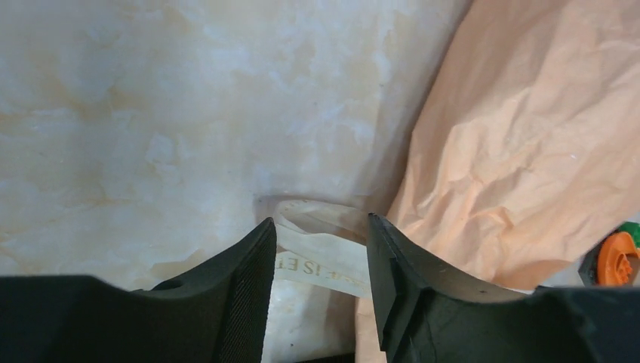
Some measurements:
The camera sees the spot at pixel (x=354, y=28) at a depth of 25.1 cm.
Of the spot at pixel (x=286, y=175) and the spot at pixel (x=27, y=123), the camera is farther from the spot at pixel (x=286, y=175).
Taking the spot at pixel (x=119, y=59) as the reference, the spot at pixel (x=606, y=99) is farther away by 3.6 cm.
